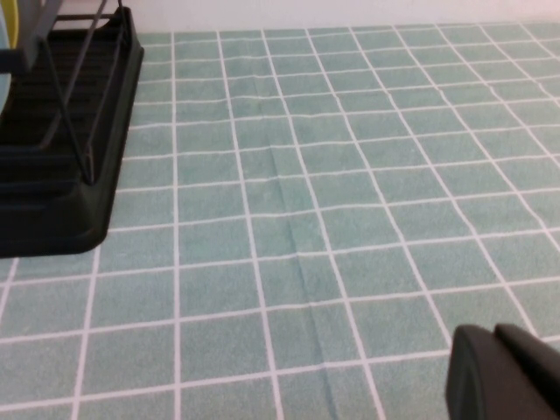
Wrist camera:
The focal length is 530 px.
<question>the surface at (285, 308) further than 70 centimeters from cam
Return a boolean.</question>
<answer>false</answer>
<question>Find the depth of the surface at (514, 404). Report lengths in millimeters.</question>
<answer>The camera is 81 millimeters from the surface at (514, 404).</answer>
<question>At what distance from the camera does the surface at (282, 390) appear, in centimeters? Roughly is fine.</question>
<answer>Depth: 28 centimeters.</answer>
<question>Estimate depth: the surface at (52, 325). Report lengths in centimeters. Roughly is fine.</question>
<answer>Somewhere near 31 centimeters.</answer>
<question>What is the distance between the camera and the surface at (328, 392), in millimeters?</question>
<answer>About 284 millimeters.</answer>
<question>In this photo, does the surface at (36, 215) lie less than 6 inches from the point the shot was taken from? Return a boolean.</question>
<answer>false</answer>
